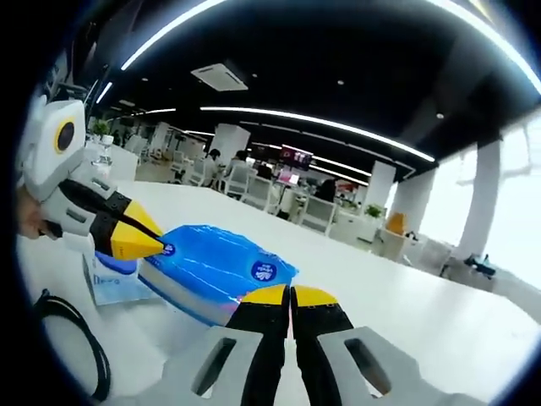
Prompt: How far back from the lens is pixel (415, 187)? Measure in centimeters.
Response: That's 433.8 centimeters.

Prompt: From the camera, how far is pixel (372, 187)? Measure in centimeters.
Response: Its depth is about 512.2 centimeters.

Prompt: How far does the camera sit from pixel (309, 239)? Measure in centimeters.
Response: Roughly 69.1 centimeters.

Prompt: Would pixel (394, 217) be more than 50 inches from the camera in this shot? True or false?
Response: True

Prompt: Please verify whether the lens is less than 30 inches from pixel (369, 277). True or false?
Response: True

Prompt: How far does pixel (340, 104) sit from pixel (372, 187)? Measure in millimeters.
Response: ~2979 millimeters

